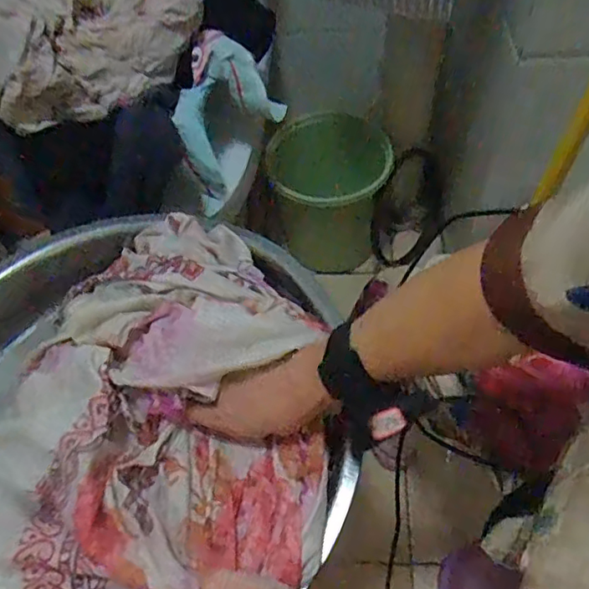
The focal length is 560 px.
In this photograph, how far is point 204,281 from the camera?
20.41 inches

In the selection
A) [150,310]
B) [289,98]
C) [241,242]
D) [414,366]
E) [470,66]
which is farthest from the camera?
[289,98]

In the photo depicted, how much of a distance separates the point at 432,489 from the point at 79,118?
0.78 m

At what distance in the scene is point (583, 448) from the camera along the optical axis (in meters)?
0.31

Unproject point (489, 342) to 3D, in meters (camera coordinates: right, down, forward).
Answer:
(0.131, 0.032, 0.371)

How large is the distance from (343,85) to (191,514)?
87.1 cm

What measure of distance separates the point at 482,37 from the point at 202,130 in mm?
438

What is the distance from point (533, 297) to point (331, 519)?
0.25m

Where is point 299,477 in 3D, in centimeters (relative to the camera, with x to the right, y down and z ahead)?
(0.5, 15.1, 46.3)

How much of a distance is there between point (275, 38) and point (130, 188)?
1.448 feet

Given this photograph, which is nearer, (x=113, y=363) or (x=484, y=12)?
(x=113, y=363)

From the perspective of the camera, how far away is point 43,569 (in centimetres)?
42.1

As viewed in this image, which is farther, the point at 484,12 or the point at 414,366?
the point at 484,12

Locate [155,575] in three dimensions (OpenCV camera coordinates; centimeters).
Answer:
(-9.5, 19.2, 38.5)

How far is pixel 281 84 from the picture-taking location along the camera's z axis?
114.2cm

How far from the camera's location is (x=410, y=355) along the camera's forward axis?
15.49 inches

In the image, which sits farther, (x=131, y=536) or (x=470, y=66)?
(x=470, y=66)

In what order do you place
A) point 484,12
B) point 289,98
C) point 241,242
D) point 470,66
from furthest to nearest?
point 289,98 → point 470,66 → point 484,12 → point 241,242

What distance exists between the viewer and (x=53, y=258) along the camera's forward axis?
63.6 cm

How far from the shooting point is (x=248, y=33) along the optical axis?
3.435ft

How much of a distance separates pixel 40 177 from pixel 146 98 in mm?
186

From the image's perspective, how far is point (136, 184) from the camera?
2.688 ft

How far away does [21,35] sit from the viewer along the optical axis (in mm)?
676
